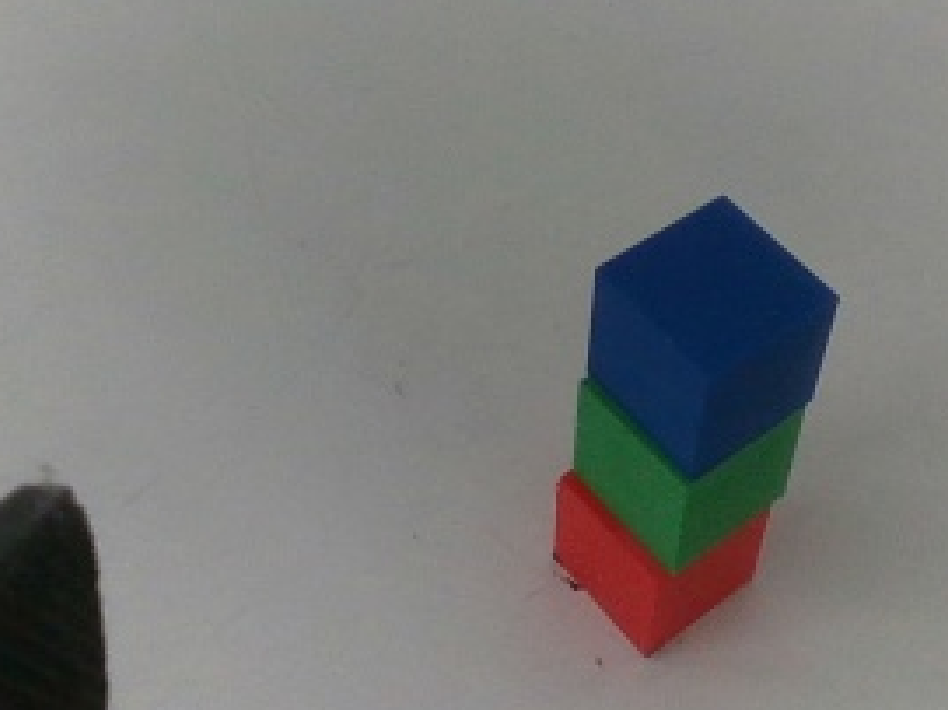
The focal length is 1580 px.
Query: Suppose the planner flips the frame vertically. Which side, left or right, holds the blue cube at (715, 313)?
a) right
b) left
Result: a)
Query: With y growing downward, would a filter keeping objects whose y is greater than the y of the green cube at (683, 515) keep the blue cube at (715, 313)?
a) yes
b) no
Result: b)
